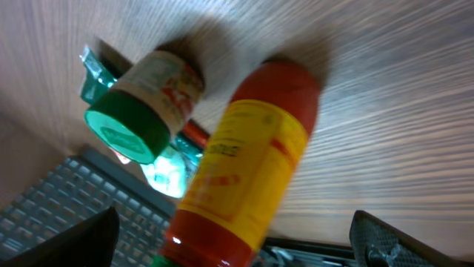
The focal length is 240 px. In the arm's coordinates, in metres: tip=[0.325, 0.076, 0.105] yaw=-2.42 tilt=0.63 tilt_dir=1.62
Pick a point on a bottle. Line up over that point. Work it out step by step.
Bottle: at (254, 151)
Where the gripper would land: (299, 80)
Offset right in the image ~ -0.008 m
Offset up in the image ~ -0.012 m
Image right, in the arm's axes = (cos(yaw), sin(yaw)) = (cos(-2.42), sin(-2.42)) = (-0.751, -0.661)
Image up, in the arm's axes = (-sin(yaw), cos(yaw)) = (0.661, -0.751)
Move = offset right * image right + offset up * image up = -0.008 * (-0.751, -0.661) + (-0.012) * (0.661, -0.751) = (-0.002, 0.014) m
Target = tip + move = (0.325, 0.076) + (-0.002, 0.014) = (0.323, 0.090) m
Distance to move = sqrt((-0.002)**2 + 0.014**2) = 0.014 m
Already lined up (within 0.02 m)? 0.014 < 0.02, so yes
